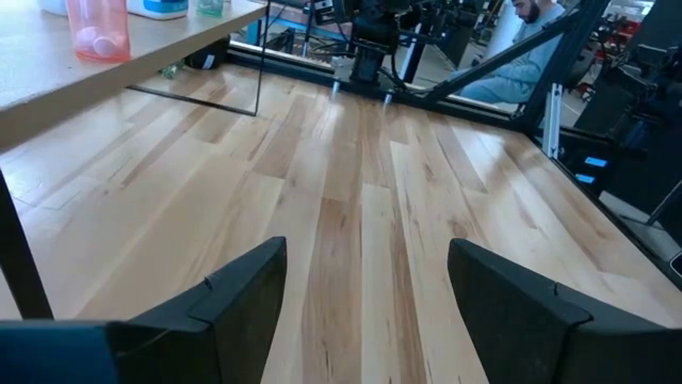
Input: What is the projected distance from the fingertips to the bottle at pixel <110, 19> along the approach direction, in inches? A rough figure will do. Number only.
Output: 3
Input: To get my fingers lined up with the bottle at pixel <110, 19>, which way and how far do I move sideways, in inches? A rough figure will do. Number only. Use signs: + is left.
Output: +5
